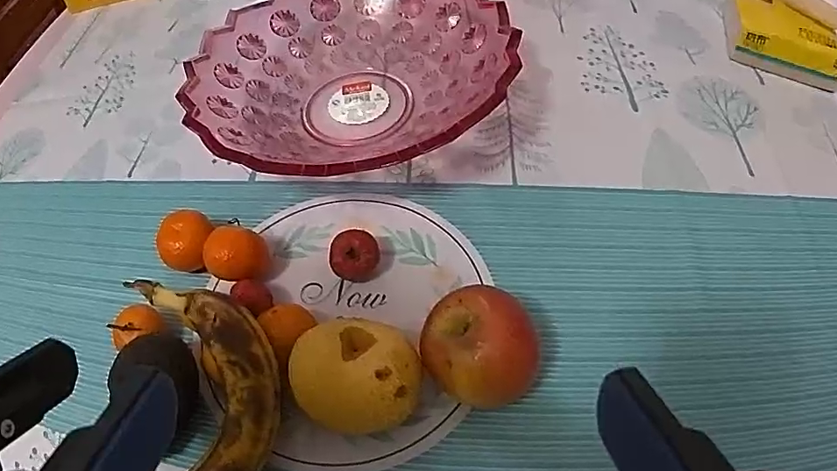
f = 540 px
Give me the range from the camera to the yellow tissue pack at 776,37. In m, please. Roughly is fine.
That's 0.41 m.
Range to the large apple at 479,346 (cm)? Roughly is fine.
That's 27 cm.
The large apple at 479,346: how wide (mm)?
Around 69 mm across.
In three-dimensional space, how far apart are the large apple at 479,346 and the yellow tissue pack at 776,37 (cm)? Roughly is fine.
It's about 45 cm.
